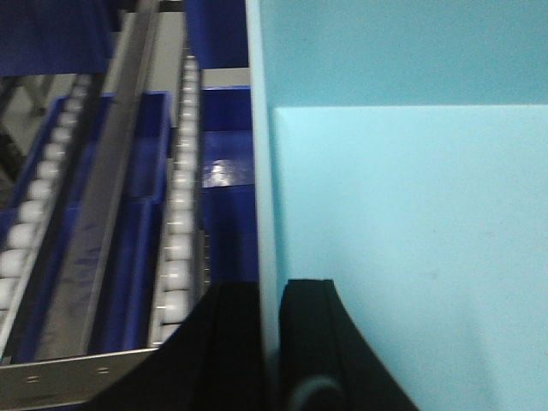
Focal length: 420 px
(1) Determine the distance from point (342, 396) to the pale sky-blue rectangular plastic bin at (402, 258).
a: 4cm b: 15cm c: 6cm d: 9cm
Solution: b
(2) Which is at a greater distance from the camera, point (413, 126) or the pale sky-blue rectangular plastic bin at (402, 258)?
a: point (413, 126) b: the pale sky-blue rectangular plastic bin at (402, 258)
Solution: a
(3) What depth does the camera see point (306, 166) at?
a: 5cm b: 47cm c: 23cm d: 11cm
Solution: c
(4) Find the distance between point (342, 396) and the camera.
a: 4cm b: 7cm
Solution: b
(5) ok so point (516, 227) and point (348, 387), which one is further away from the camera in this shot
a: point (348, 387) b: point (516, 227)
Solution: b
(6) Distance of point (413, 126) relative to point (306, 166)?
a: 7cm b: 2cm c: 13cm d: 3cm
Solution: a
